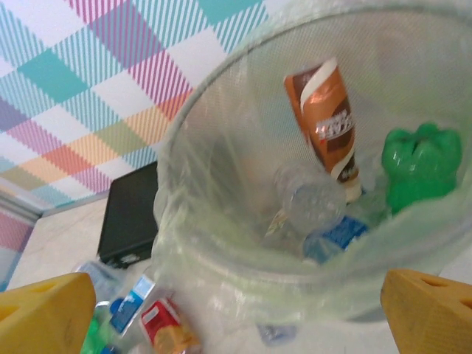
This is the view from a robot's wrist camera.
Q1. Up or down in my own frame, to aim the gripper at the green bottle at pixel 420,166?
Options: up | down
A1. down

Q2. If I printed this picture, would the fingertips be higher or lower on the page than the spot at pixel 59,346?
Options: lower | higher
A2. higher

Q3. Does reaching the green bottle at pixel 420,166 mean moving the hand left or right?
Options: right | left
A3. right

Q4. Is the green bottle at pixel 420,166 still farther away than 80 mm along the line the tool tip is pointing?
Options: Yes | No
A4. Yes

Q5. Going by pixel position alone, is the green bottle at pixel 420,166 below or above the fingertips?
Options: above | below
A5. above

